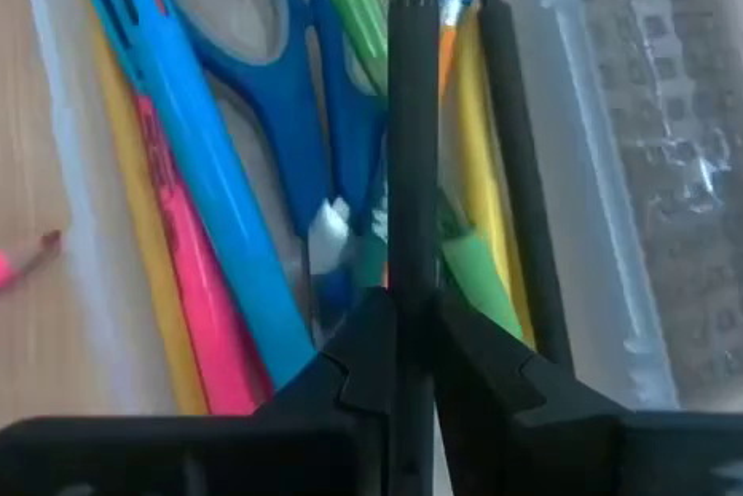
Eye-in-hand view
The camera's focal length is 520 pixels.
depth of the black pen located at (399, 271)
Give it in inches. Roughly is fine. Use a full sentence. The estimated depth of the black pen located at (399, 271) from the camera is 4 inches.
